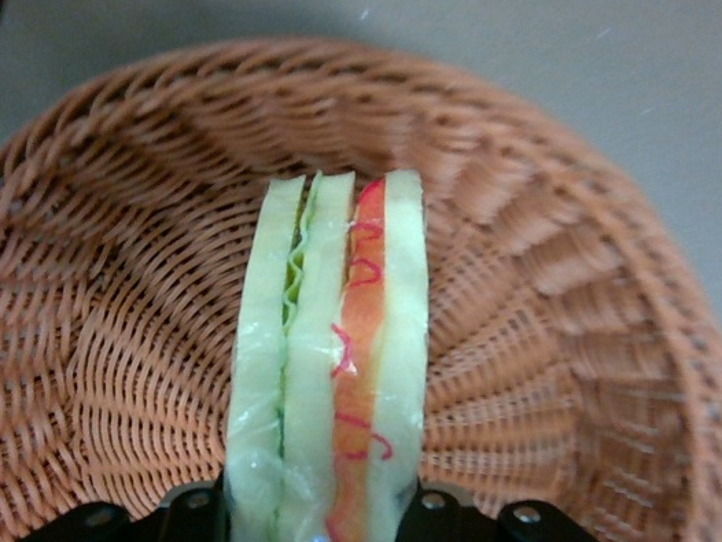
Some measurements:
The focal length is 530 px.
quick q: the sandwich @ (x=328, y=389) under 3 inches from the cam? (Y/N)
N.
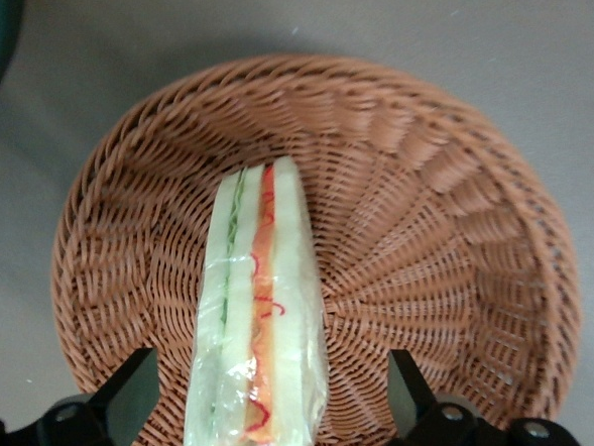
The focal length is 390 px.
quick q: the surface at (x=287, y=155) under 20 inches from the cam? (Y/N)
Y.
